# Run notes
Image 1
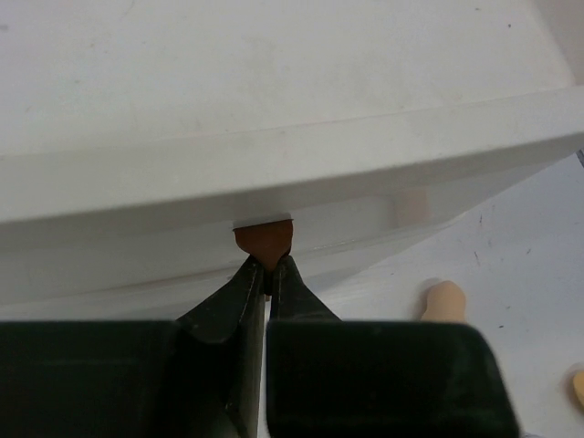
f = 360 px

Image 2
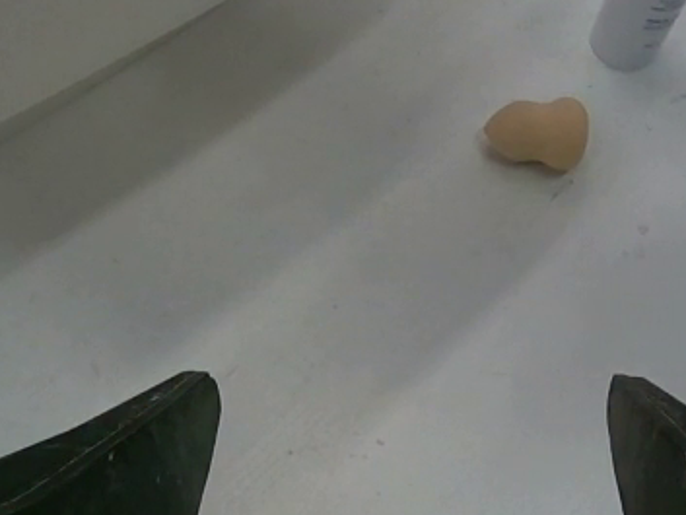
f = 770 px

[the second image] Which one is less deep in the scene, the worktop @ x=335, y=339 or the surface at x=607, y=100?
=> the worktop @ x=335, y=339
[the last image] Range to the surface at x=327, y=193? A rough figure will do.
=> ~16in
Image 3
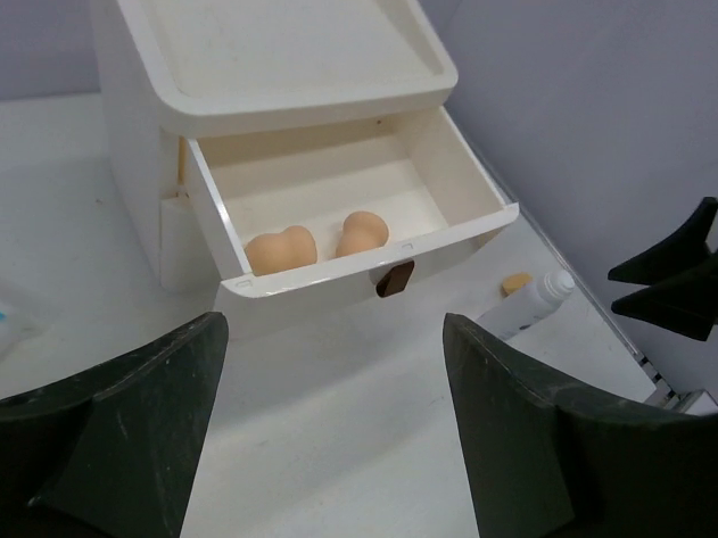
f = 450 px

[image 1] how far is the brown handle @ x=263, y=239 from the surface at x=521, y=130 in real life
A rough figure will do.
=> ~3in
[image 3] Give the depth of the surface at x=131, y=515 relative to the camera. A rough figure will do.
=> ~3in
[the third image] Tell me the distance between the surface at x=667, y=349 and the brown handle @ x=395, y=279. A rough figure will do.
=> ~23in
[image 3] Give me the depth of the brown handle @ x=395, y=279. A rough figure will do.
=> ~13in
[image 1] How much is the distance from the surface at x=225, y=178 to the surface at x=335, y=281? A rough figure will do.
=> ~11in
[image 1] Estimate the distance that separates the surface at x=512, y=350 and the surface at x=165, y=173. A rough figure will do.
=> ~15in
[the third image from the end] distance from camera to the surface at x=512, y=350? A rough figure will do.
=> ~13in
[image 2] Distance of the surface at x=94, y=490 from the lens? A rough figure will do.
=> ~4in
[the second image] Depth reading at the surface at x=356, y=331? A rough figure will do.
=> ~15in
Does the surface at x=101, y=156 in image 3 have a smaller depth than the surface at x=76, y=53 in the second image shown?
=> no
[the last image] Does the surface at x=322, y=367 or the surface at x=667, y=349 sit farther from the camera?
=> the surface at x=667, y=349
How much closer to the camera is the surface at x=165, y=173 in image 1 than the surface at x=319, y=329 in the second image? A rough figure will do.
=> 12in
